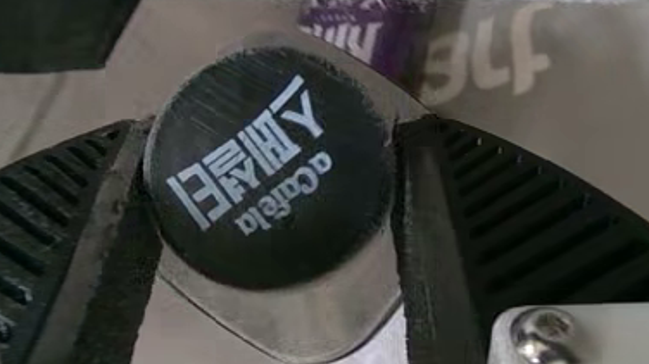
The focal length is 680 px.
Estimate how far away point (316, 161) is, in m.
0.097
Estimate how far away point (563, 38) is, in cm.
27.6
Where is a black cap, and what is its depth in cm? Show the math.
Location: (266, 152)
Endpoints: (156, 204), (385, 131)
Span in pixels = √((385 - 156)² + (204 - 131)²) = 240 px
Real span ≈ 3.5 cm
Depth = focal length × real span / span in pixels = 680 × 3.5 / 240 = 9.9 cm
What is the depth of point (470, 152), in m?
0.102
